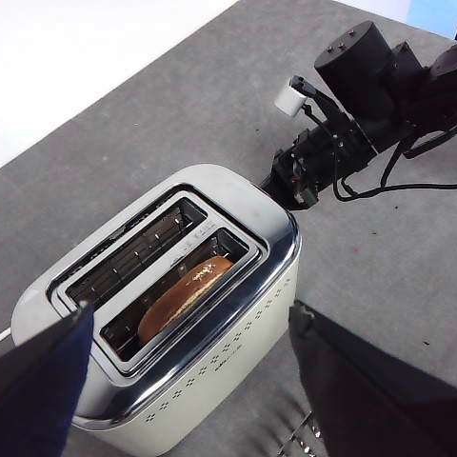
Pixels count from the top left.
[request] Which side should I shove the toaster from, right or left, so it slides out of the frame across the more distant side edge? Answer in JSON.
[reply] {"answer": "left"}
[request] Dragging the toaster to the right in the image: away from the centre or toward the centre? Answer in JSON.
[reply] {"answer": "toward the centre"}
